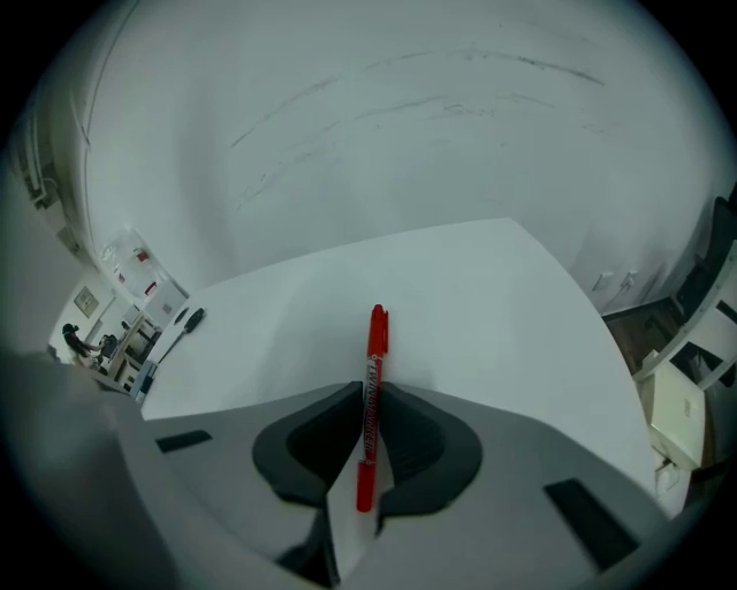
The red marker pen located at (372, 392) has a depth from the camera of 10.6 cm.
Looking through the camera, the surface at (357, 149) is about 32.3 cm away.
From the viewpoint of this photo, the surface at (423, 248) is 21.5 cm away.
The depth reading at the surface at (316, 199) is 41.7 cm.
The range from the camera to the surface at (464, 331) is 12.3 cm.
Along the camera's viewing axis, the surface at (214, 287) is 38.9 cm out.
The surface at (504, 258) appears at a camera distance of 16.0 cm.
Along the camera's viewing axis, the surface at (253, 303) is 24.6 cm out.
